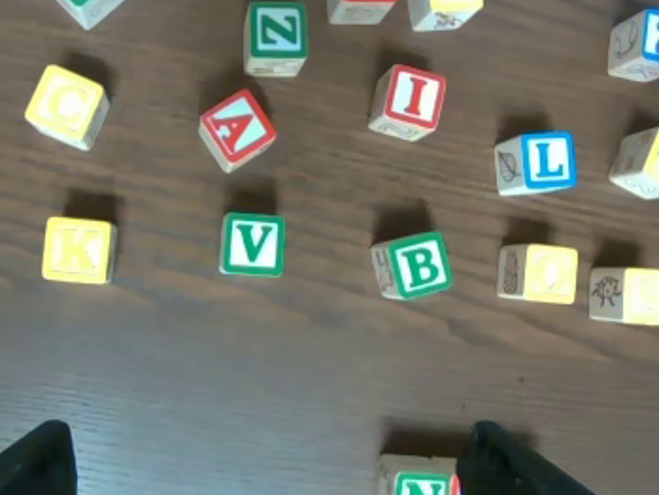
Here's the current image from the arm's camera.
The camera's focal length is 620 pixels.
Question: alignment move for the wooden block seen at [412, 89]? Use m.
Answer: 0.079 right / 0.001 up

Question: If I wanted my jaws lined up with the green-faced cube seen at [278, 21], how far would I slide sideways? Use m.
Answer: 0.008 right

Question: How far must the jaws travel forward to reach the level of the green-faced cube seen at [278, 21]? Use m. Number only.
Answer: 0.262

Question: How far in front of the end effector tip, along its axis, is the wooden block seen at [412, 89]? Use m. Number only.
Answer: 0.255

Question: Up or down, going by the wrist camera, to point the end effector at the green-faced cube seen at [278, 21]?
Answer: up

